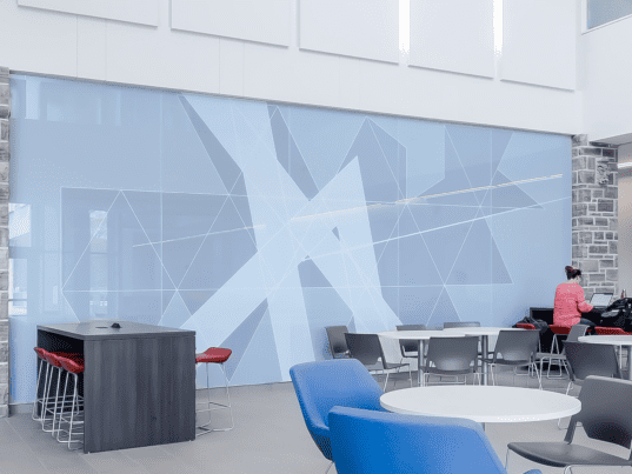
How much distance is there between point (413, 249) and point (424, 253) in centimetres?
17

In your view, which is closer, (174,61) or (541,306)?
(174,61)

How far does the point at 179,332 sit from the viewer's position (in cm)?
559

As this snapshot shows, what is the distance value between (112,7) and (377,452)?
252 inches

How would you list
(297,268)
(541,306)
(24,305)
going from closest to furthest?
(24,305)
(297,268)
(541,306)

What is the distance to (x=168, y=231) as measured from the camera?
25.2 ft

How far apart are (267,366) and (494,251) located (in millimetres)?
3653

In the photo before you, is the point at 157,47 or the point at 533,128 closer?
the point at 157,47

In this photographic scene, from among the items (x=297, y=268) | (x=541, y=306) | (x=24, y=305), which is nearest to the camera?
(x=24, y=305)

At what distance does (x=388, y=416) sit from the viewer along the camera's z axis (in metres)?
2.19

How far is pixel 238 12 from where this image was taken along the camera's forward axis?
8048mm

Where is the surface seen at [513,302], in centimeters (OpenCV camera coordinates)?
(275, 92, 995)

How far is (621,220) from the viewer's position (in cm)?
1429

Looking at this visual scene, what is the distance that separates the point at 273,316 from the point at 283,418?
183cm

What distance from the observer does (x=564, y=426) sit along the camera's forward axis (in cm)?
619

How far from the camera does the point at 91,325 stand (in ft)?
21.0

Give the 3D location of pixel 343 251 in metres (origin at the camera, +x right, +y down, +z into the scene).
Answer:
(0.33, 0.17, 8.70)

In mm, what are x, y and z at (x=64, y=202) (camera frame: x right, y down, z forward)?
(-2531, -343, 7165)

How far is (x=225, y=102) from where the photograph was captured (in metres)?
8.07

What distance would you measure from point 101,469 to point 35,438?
130 centimetres

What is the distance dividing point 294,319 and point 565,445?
5.04 m

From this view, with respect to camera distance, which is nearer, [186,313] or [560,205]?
[186,313]

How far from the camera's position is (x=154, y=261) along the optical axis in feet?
24.9
